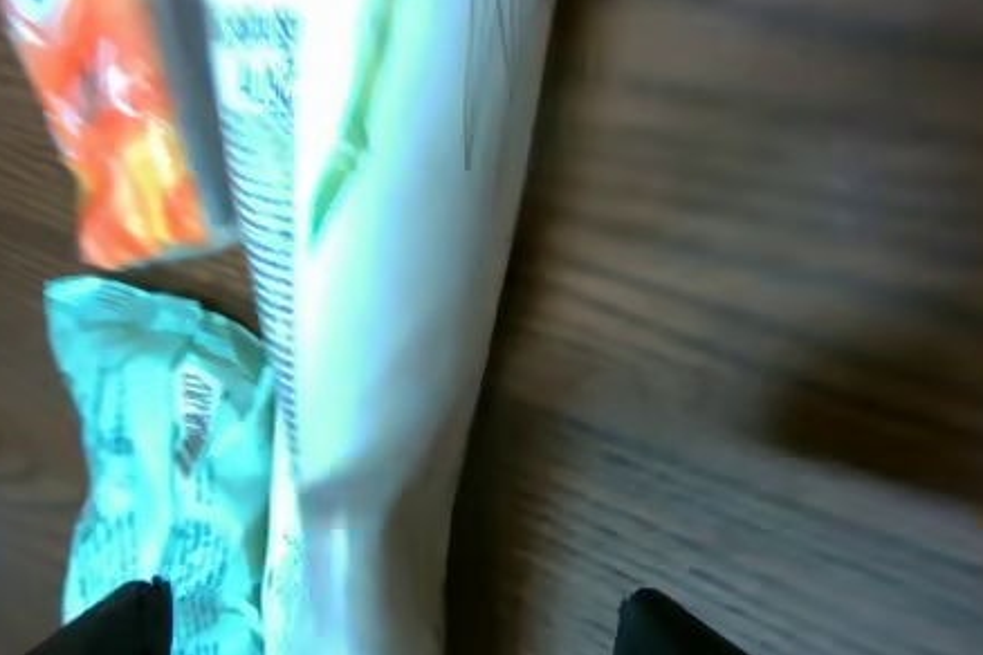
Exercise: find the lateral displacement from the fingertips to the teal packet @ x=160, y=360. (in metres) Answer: left: 0.056 metres
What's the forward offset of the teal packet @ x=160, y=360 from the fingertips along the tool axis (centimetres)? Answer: 8.5 centimetres
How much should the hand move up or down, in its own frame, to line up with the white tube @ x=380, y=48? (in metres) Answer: up: 0.069 metres
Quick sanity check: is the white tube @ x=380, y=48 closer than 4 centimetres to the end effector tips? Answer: no
